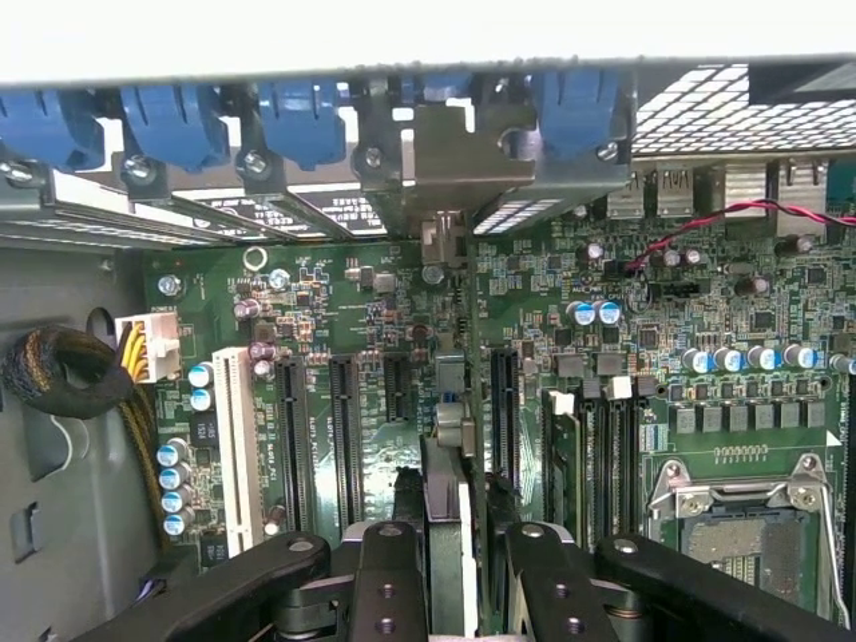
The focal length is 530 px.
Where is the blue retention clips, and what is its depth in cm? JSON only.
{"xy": [301, 121], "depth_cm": 7.8}
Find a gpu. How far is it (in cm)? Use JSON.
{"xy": [448, 468], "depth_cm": 14.3}
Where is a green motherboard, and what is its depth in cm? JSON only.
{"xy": [749, 308], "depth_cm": 20.5}
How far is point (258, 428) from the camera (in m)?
0.204
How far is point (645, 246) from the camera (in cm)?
20.1
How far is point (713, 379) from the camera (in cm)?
20.7
